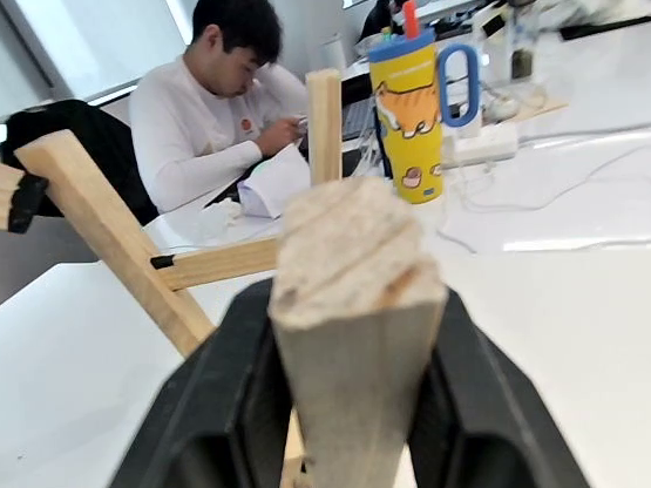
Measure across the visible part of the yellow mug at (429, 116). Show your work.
Actual size ≈ 20.5 cm
Opposite edges: (419, 35), (440, 193)
Size in pixels = √((440 - 419)² + (193 - 35)²) = 159 px
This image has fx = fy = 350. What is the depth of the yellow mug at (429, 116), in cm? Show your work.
Depth = focal length · actual size / size in pixels = 350 · 20.5 / 159 = 45.1 cm
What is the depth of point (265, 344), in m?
0.065
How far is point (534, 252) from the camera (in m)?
0.373
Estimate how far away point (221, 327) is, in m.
0.068
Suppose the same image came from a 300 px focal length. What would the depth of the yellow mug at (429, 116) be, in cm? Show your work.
Depth = focal length · actual size / size in pixels = 300 · 20.5 / 159 = 38.7 cm
